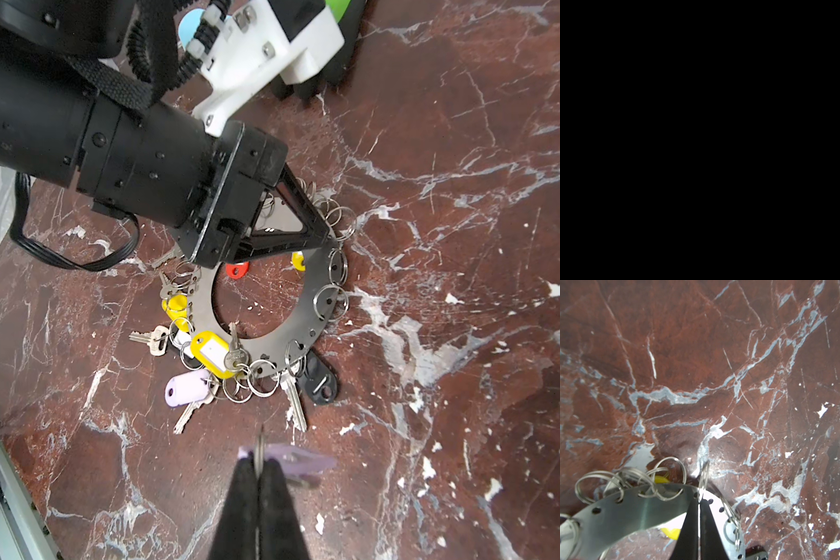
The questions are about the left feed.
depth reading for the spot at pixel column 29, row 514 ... 321 mm
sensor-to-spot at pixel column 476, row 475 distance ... 185 mm
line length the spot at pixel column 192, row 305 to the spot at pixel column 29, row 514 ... 246 mm
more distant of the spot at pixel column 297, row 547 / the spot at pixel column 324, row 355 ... the spot at pixel column 324, row 355
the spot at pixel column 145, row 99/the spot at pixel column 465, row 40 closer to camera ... the spot at pixel column 145, row 99
